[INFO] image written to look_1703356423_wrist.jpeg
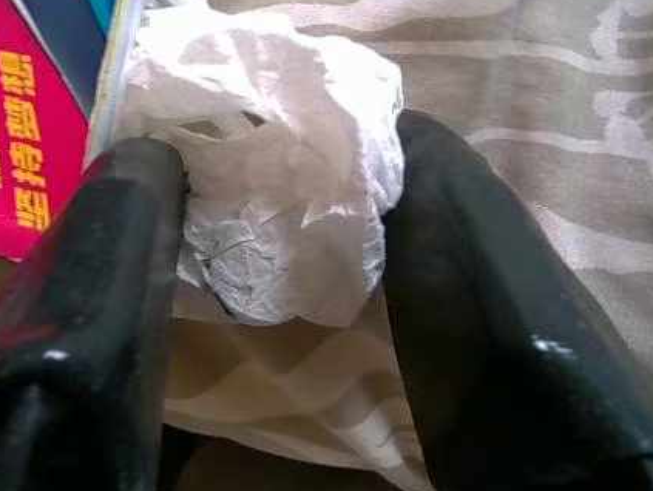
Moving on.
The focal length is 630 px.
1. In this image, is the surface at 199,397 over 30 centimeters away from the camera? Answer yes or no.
No.
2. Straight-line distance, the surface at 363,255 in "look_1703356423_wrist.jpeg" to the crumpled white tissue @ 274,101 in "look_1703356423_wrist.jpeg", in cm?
About 2.7 centimeters.
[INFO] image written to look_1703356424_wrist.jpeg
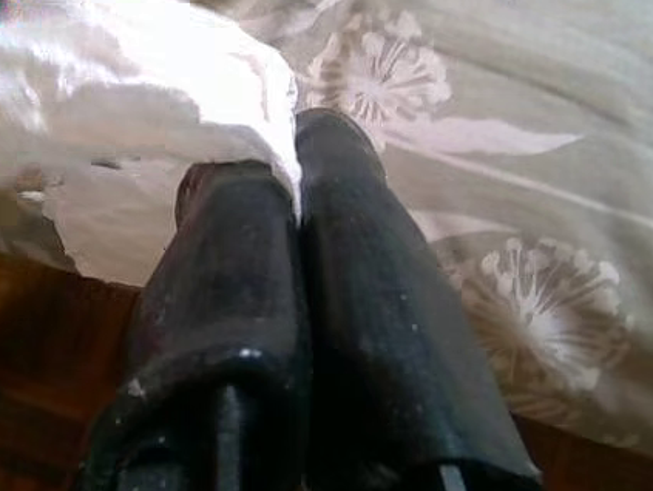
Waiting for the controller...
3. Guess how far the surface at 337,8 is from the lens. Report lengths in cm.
About 25.7 centimeters.
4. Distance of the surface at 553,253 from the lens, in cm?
About 28.2 centimeters.
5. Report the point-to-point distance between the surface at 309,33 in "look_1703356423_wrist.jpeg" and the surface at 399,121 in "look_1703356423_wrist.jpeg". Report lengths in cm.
About 2.0 centimeters.
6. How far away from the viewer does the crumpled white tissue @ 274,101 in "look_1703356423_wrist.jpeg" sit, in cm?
About 9.2 centimeters.
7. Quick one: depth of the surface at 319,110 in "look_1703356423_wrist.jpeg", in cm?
About 8.8 centimeters.
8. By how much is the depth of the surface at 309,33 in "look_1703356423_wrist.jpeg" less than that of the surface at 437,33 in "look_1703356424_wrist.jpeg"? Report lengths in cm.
16.6 centimeters.
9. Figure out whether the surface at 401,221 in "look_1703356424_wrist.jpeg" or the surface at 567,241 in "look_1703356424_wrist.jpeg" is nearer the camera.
The surface at 401,221 in "look_1703356424_wrist.jpeg".
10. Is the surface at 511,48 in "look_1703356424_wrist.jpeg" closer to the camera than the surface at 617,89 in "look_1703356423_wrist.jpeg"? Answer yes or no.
No.
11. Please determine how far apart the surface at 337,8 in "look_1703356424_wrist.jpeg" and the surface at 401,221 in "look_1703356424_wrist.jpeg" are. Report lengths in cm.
About 21.2 centimeters.
